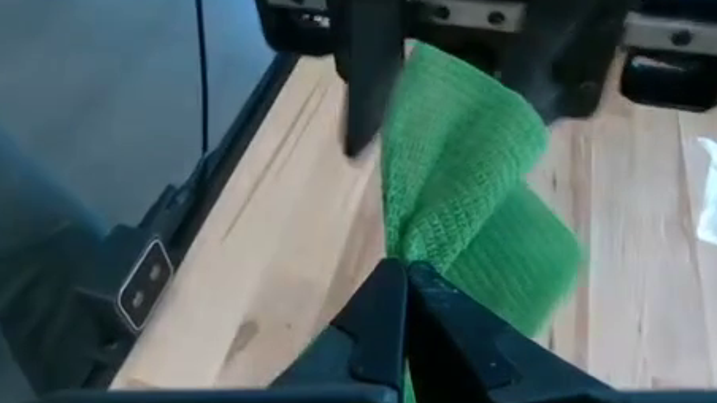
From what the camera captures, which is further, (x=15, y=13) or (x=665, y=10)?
(x=15, y=13)

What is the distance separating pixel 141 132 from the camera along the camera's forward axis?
1337mm

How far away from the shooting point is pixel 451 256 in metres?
0.12

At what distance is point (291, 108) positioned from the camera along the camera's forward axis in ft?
1.40

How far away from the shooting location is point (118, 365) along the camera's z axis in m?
0.29

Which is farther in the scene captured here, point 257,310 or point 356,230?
point 356,230

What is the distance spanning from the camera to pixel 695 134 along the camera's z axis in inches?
19.08

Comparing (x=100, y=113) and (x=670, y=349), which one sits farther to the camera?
(x=100, y=113)

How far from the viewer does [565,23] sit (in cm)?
15.1

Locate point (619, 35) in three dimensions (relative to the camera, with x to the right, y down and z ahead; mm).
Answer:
(82, -52, 160)

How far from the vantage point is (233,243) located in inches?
13.73

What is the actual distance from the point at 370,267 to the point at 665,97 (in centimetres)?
21.6

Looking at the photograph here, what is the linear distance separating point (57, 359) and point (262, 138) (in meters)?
0.34

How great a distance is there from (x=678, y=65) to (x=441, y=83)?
0.11m

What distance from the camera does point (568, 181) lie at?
426 millimetres

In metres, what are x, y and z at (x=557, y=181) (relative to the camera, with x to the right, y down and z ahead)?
(0.165, -0.016, 0.425)

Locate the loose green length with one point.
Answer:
(463,200)

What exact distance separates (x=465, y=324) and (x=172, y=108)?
145.1cm
